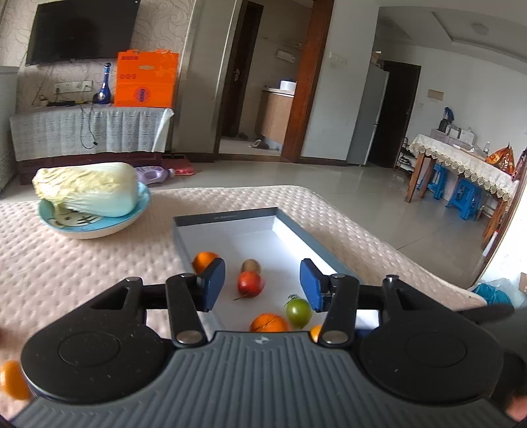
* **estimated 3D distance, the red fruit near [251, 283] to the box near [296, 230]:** 13.1 centimeters
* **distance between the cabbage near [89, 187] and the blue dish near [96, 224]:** 5.7 centimeters
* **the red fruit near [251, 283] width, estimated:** 3.0 centimeters
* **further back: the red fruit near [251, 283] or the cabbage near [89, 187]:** The cabbage
